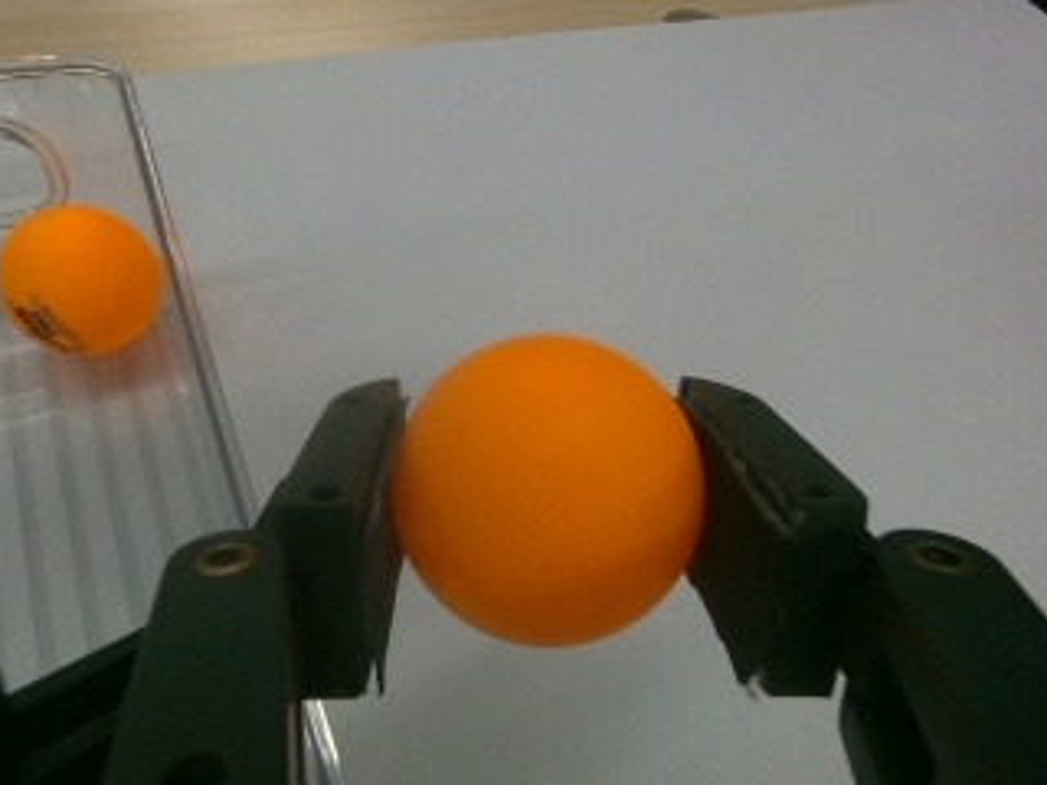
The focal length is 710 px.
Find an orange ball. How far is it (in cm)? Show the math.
Position in the image: (80, 269)
Endpoints: (78, 207), (78, 354)
Apparent size = 354 - 207 = 147 px
True size ≈ 3.8 cm
Depth = focal length × true size / apparent size = 710 × 3.8 / 147 = 18.4 cm
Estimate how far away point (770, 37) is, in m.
0.387
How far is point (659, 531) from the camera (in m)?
0.075
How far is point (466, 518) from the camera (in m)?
0.077
